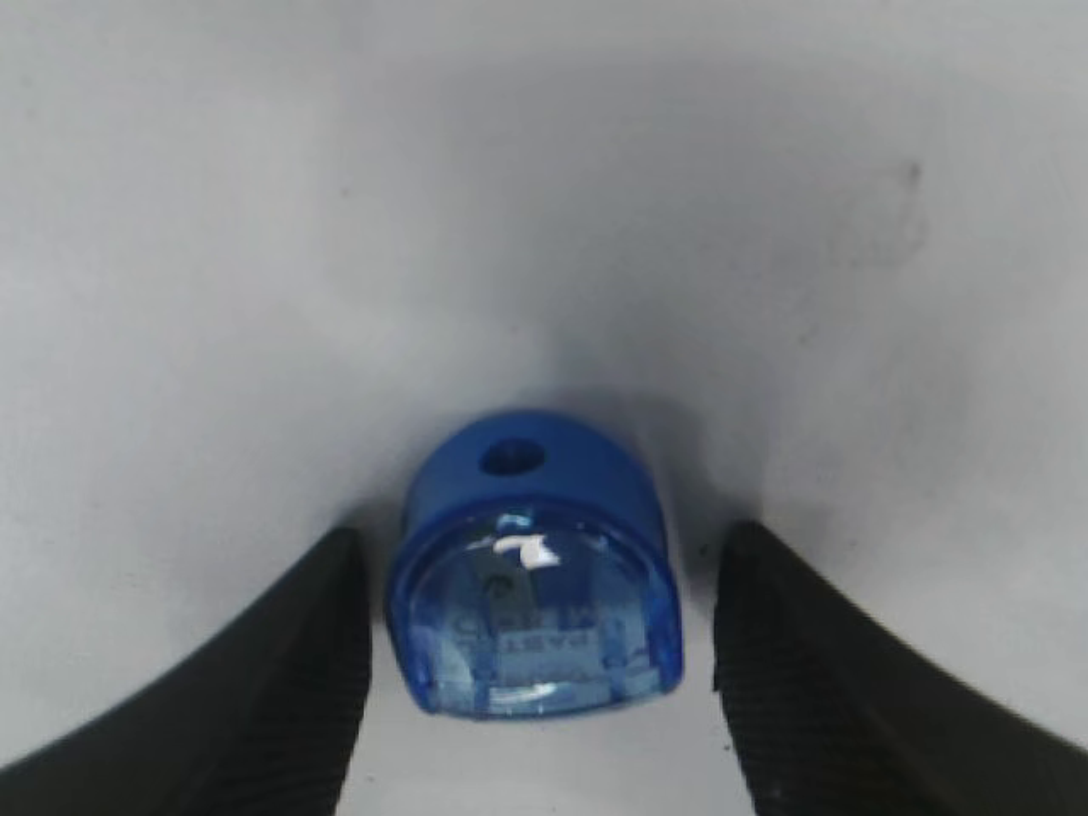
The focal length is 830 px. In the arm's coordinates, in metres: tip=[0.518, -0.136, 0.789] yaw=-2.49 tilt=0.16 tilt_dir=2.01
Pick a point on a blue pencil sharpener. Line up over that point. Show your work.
Blue pencil sharpener: at (531, 602)
Spot straight below the gripper: (540, 552)
Gap right in the picture ≈ -0.001 m
Gap up in the picture ≈ 0.009 m (as if seen from straight overhead; perspective puts the point's pixel below the landing spot)
Picture right, in the arm's axes = (cos(yaw), sin(yaw)) = (cos(-2.49), sin(-2.49)) = (-0.795, -0.606)
Picture up, in the arm's axes = (-sin(yaw), cos(yaw)) = (0.606, -0.795)
Move = gap right * picture right + gap up * picture up = -0.001 * (-0.795, -0.606) + 0.009 * (0.606, -0.795) = (0.006, -0.007) m
Goal = tip + move = (0.518, -0.136) + (0.006, -0.007) = (0.524, -0.143) m
Length of the move = sqrt(0.006^2 + (-0.007)^2) = 0.009 m
Lined up before moving (within 0.02 m)? 0.009 < 0.02, so yes
